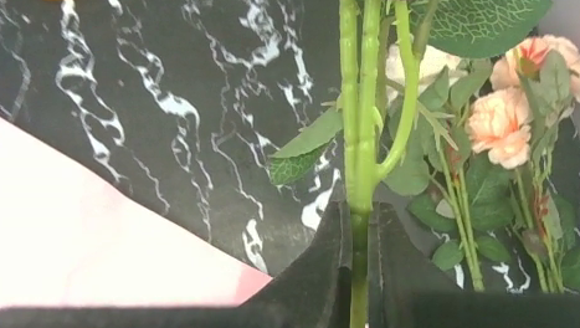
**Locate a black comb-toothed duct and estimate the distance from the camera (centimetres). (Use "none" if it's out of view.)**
none

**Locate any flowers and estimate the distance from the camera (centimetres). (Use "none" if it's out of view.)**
365,63, 12.5 cm

